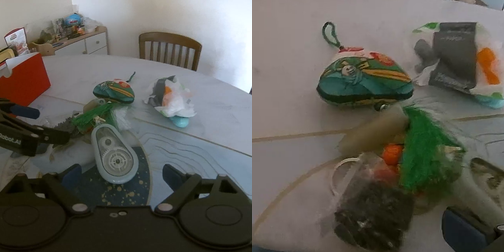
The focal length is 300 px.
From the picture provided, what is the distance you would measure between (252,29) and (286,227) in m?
0.24

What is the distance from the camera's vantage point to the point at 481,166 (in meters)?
0.19

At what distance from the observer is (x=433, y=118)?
8.02 inches

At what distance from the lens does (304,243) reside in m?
0.16

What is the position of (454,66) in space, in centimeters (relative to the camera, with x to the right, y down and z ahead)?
(6.9, -5.3, 26.2)

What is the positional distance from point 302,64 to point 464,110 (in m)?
0.16

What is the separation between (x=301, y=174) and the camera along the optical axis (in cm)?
19.5

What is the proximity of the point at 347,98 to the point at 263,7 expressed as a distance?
0.767ft

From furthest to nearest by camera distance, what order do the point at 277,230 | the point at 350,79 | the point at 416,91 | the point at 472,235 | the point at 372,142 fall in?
the point at 416,91 > the point at 350,79 > the point at 372,142 > the point at 277,230 > the point at 472,235

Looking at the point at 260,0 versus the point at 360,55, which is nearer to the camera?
the point at 360,55

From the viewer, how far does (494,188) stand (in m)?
0.18

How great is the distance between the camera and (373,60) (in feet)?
0.77

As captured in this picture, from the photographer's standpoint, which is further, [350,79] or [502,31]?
[502,31]

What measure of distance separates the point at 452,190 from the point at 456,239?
0.197 ft

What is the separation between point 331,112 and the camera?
241 millimetres

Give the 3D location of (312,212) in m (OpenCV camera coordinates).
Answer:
(-0.040, 0.053, 0.176)

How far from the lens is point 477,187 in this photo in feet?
0.56

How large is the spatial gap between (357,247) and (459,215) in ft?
0.20

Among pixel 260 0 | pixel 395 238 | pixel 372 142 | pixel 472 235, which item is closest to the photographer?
pixel 472 235

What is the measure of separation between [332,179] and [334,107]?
0.07 metres

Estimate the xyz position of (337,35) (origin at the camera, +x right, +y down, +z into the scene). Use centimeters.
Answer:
(-4.5, -10.4, 33.0)

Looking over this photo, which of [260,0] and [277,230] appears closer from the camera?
[277,230]

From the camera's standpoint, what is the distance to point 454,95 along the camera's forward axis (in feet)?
0.94
